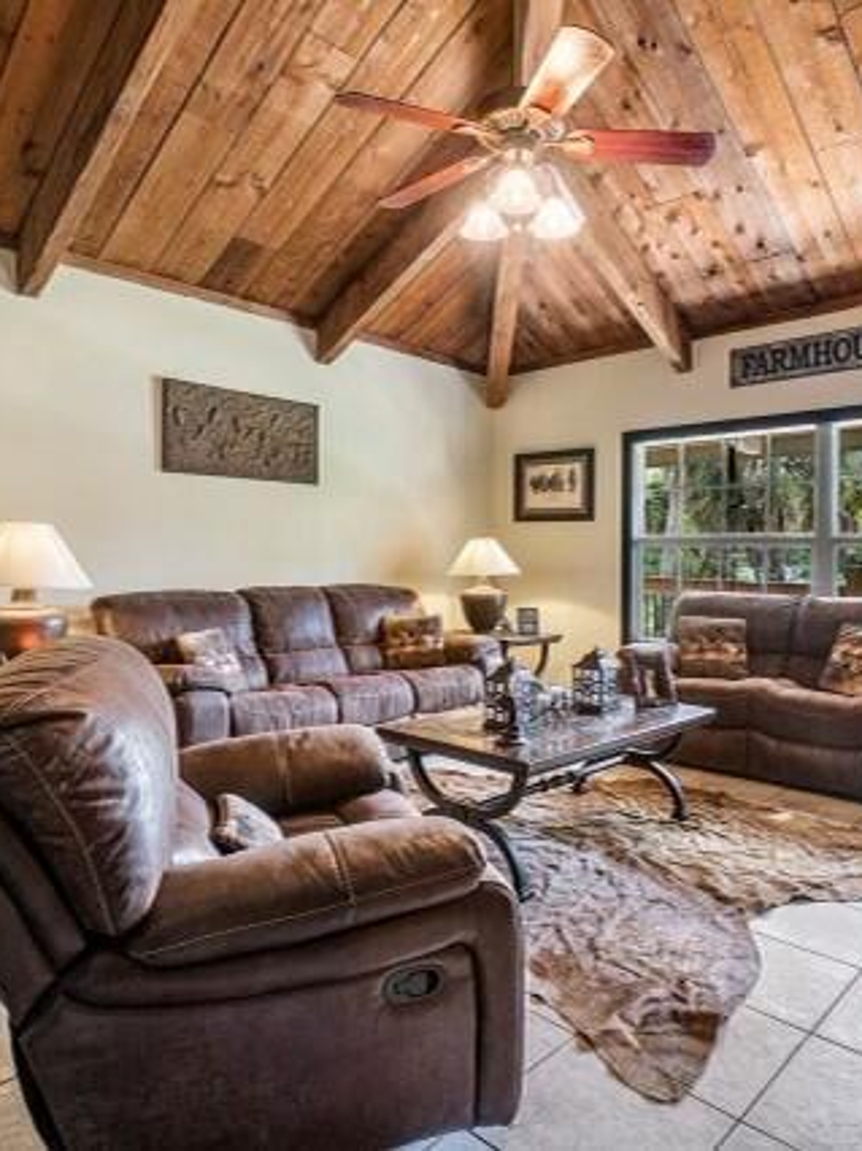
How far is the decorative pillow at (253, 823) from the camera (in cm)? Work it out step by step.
Edges: (213, 833), (284, 833)
Actual size ≈ 16.8 cm
Apparent size = 284 - 213 = 71 px
Focal length ≈ 790 px
Distance from the camera = focal length * actual size / apparent size = 790 * 16.8 / 71 = 186.9 cm
